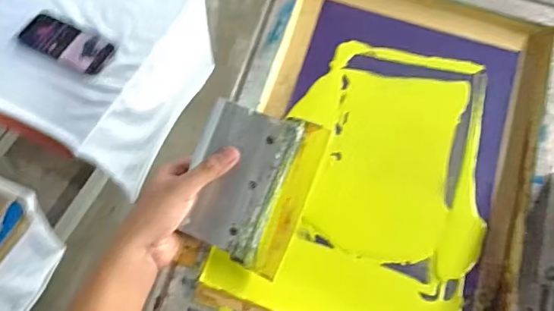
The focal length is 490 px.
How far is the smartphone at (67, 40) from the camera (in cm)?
85.6
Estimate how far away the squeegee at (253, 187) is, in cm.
48.2
